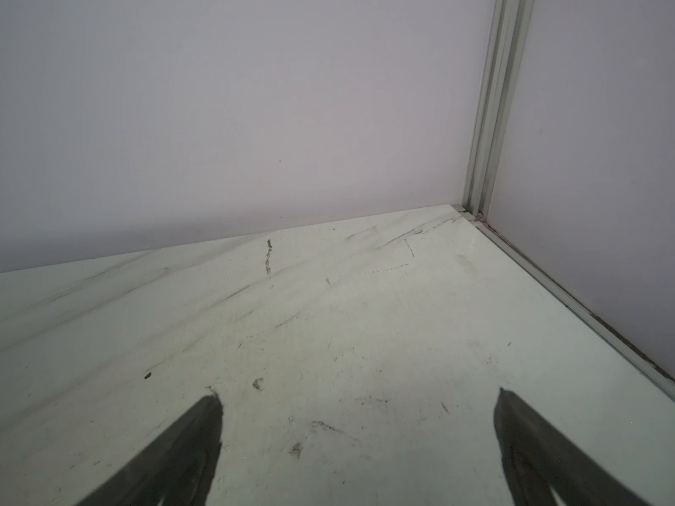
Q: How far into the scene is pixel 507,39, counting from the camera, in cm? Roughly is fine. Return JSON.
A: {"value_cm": 34}
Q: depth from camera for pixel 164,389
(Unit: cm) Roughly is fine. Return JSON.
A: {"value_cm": 23}
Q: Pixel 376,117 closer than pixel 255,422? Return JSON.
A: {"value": false}
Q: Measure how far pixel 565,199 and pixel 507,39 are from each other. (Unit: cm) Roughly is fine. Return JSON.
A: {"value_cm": 20}
